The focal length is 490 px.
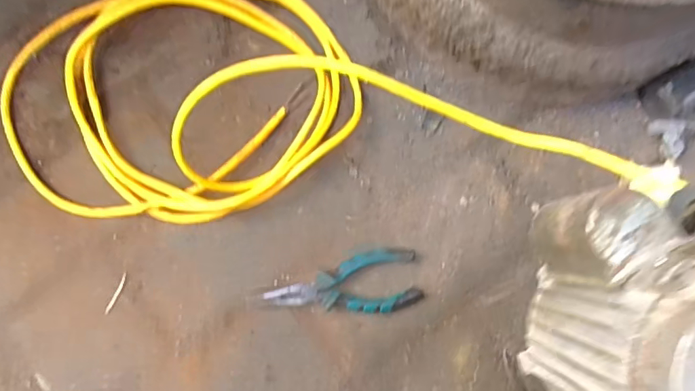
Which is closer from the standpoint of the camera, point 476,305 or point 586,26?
point 586,26

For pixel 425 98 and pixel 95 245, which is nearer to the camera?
pixel 425 98

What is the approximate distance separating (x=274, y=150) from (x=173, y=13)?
0.559ft

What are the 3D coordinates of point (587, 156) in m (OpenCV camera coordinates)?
(0.195, -0.032, 0.388)

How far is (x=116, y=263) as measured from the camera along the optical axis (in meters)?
0.477

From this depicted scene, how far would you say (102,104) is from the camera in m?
0.489

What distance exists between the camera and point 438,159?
494mm

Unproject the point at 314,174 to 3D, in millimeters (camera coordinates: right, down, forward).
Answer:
(-33, -21, 495)

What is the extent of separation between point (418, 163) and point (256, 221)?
0.172m

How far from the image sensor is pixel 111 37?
502 mm

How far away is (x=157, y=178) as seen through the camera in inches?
18.99

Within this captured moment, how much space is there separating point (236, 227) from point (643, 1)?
0.394 meters

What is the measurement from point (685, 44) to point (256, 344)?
0.497 metres

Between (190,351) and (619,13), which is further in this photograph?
(190,351)

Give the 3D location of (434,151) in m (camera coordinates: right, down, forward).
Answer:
(0.089, -0.045, 0.496)

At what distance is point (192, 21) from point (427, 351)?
15.97 inches

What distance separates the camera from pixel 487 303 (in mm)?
479

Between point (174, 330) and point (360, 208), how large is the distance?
21.5cm

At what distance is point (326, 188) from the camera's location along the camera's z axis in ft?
1.624

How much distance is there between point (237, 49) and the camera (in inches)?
19.91

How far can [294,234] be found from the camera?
1.598ft
